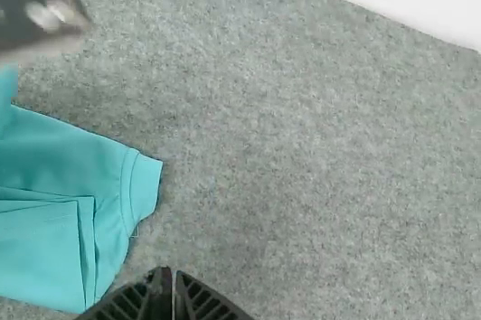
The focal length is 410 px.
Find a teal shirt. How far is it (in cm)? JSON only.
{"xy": [39, 221], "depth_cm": 28.7}
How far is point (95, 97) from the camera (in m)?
0.335
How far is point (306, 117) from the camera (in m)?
0.401
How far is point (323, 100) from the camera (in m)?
0.413
